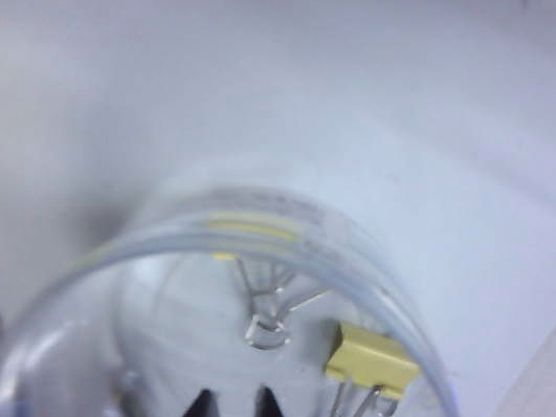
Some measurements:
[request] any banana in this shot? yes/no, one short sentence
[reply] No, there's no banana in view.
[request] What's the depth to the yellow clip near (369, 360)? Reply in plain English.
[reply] The yellow clip near (369, 360) sits about 147 mm away.
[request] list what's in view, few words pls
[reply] clear round container, yellow binder clip, silver wire clip handles, dark gripper tips, white surface
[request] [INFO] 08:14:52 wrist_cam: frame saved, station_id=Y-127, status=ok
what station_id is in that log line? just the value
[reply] Y-127
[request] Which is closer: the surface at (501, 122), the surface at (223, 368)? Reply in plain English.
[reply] I'd say the surface at (501, 122).
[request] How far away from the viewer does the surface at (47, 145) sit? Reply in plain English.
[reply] It's 153 mm away.
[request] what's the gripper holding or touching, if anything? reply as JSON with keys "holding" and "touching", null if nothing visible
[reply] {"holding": null, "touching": null}
